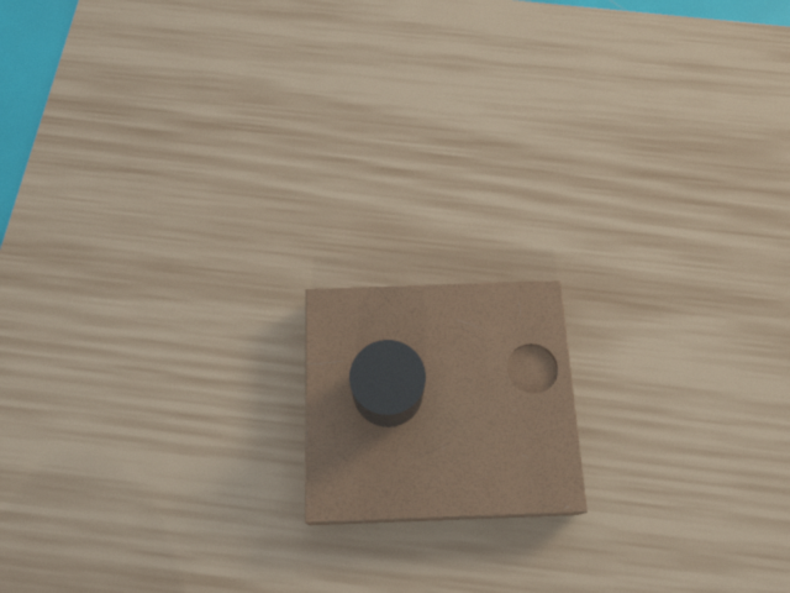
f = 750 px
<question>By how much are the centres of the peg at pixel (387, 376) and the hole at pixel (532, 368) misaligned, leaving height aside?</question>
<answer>About 0.06 m.</answer>
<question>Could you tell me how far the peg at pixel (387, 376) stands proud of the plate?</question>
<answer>About 0.03 m.</answer>
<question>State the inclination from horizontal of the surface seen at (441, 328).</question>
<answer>About 0°.</answer>
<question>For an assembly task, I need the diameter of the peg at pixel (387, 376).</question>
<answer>About 0.03 m.</answer>
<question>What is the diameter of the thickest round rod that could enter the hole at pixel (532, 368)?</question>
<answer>About 0.02 m.</answer>
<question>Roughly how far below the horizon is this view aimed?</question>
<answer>About 71°.</answer>
